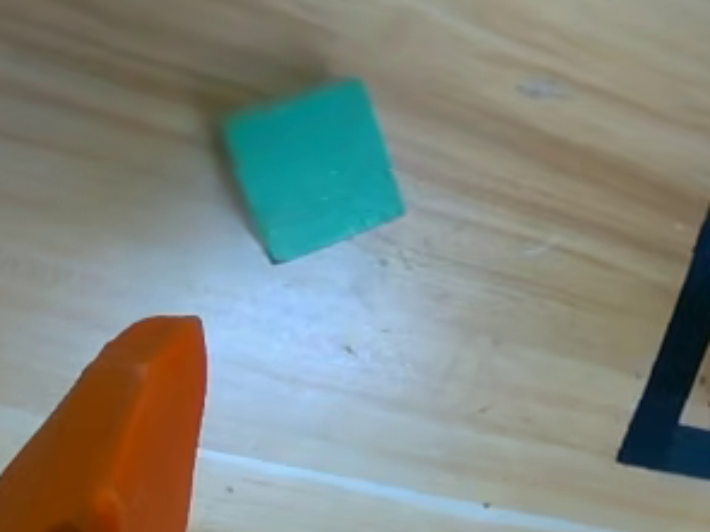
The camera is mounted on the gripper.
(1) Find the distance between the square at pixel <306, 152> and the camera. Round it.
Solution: The camera is 26 cm from the square at pixel <306, 152>.
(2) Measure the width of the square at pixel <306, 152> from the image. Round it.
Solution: Looks like 4 cm.
